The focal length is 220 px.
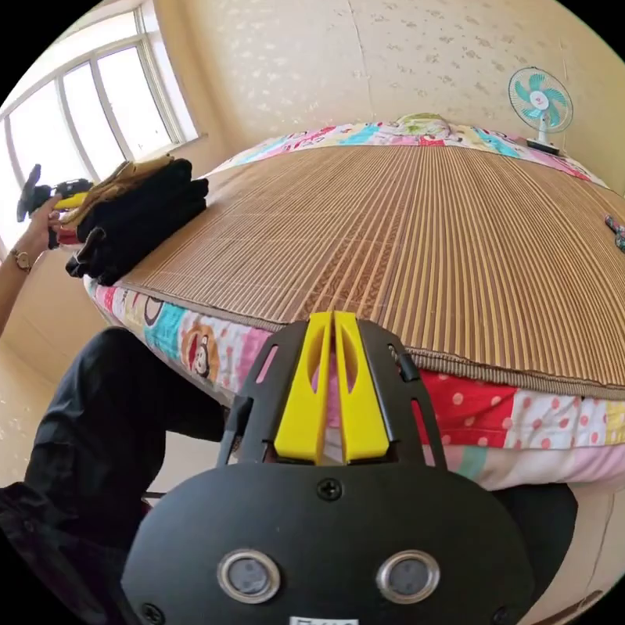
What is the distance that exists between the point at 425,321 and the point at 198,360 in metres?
0.24

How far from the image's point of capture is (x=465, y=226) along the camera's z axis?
0.25 metres

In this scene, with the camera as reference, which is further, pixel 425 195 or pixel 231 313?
pixel 425 195

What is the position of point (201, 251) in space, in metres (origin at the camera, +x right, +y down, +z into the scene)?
(-0.207, -0.114, 0.368)

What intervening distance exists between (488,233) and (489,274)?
0.321 ft

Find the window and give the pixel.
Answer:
[71, 133]

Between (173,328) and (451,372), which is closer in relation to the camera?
(451,372)

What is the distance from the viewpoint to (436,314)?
17.1 cm

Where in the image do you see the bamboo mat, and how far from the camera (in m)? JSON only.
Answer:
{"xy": [423, 250], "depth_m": 0.230}

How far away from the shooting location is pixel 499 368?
126 millimetres

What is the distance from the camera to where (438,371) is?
0.14 metres

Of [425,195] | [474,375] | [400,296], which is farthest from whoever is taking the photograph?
[425,195]

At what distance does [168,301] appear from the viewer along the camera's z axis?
0.29 m

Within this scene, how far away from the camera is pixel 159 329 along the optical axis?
10.73 inches

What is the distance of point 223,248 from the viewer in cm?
34.8

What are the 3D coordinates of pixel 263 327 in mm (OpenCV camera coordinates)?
(-48, 14, 208)

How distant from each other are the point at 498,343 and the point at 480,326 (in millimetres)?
21

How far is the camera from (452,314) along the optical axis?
0.17 m
